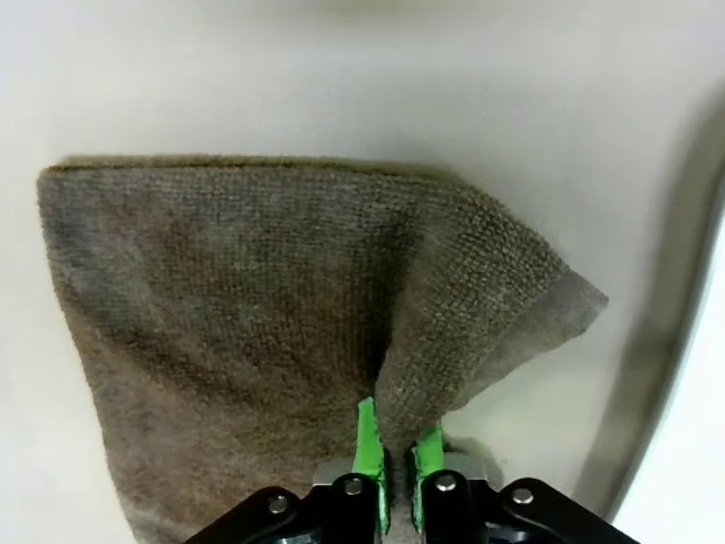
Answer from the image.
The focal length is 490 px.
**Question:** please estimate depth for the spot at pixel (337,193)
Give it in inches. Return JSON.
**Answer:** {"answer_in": 4.9}

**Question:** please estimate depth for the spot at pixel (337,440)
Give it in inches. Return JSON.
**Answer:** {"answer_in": 6.2}

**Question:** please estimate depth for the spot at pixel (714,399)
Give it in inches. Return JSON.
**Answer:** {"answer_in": 6.2}

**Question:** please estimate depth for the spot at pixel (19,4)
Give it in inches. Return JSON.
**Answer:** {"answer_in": 4.3}

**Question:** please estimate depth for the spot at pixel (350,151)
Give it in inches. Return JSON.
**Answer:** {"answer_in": 5.1}

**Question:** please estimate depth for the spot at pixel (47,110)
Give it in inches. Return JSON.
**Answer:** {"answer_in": 4.9}

